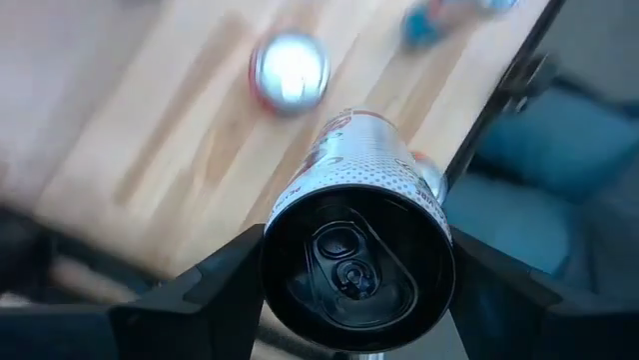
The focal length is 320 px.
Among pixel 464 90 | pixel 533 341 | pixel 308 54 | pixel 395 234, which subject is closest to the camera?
pixel 533 341

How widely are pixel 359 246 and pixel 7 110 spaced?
0.386 metres

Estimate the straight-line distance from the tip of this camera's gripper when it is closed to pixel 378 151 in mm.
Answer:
31

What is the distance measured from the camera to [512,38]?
41.9cm

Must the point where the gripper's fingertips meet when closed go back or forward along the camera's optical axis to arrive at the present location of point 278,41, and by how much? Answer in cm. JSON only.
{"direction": "forward", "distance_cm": 13.0}

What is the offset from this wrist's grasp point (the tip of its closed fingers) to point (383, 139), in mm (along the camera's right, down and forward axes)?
(15, -37, 23)

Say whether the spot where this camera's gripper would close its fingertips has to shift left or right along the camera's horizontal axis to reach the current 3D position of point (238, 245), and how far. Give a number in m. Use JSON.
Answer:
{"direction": "left", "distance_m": 0.033}

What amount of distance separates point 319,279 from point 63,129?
0.350 metres

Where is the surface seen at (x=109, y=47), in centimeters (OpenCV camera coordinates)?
(-21.1, -13.4, 31.7)

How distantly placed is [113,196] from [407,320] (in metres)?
0.347

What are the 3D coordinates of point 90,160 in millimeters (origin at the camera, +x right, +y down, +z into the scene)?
(-237, -23, 327)

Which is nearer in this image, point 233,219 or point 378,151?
point 378,151

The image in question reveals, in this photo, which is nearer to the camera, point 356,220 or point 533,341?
point 533,341

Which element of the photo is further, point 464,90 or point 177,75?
point 464,90

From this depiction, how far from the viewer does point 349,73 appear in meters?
0.379

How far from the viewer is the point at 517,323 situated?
0.215 feet

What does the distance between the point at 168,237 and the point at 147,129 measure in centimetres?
11.9

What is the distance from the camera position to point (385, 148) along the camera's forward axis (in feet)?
0.387

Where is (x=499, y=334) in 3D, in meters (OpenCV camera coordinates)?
(0.039, 0.034, 0.071)

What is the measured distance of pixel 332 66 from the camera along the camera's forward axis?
373mm

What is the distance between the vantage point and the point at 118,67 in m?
0.321

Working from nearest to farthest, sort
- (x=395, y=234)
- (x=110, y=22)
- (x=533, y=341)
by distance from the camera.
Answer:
(x=533, y=341), (x=395, y=234), (x=110, y=22)

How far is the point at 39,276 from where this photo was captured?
311mm

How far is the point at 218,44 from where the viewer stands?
0.341 metres

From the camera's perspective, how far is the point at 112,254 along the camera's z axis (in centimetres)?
34.5

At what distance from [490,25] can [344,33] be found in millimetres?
195

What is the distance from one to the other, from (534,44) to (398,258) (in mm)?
460
